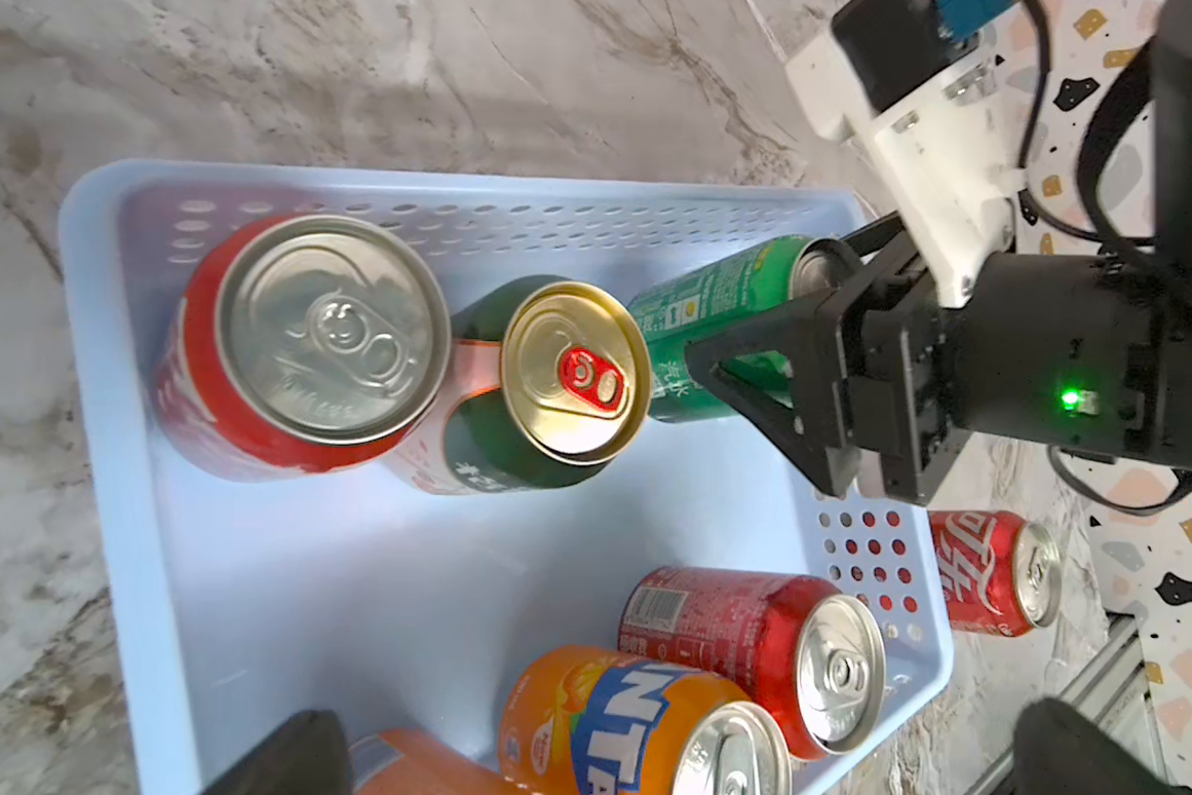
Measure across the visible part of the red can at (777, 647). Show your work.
Actual size ≈ 11.3 cm
Edges: (654, 572), (880, 710)
Size in pixels = sqrt((880 - 654)^2 + (710 - 572)^2) = 265 px
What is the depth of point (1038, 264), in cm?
21.2
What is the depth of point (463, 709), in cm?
28.4
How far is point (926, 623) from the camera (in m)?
0.373
